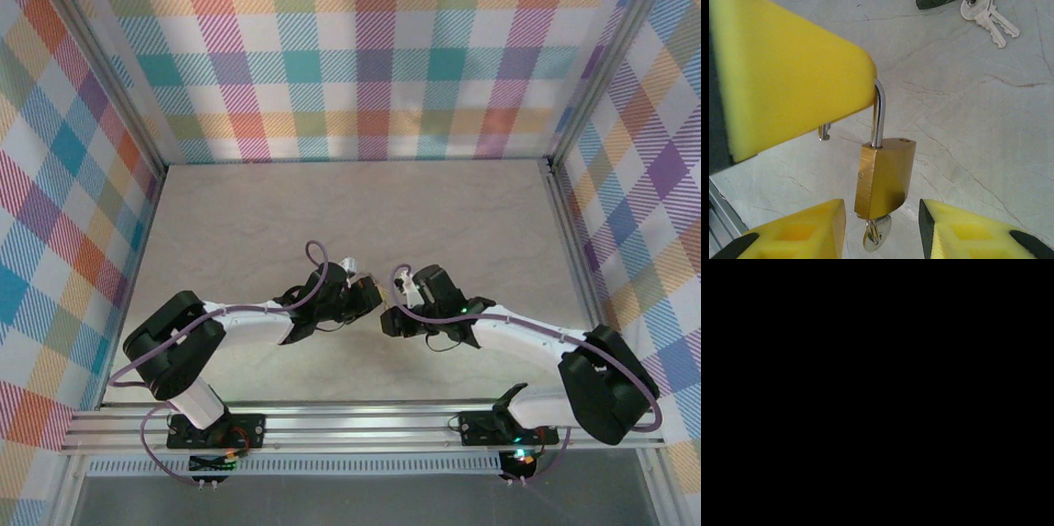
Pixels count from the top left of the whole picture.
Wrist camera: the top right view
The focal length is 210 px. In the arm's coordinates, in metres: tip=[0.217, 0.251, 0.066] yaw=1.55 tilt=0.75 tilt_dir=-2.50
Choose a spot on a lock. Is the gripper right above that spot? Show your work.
Lock: at (884, 181)
Where the gripper would land: (923, 190)
Gap right in the picture ≈ 0.012 m, ignoring height (the point only appears left of the landing spot because of the viewpoint)
Gap up in the picture ≈ 0.015 m
Picture right, in the arm's axes = (cos(yaw), sin(yaw)) = (cos(1.55), sin(1.55)) = (0.021, 1.000)
Picture up, in the arm's axes = (-sin(yaw), cos(yaw)) = (-1.000, 0.021)
Move = gap right * picture right + gap up * picture up = 0.012 * (0.021, 1.000) + 0.015 * (-1.000, 0.021) = (-0.015, 0.012) m
New position = tip + move = (0.217, 0.251) + (-0.015, 0.012) = (0.202, 0.263) m
Length of the move = sqrt((-0.015)^2 + 0.012^2) = 0.019 m
Lined up (within 0.02 m)? 0.019 < 0.02, so yes
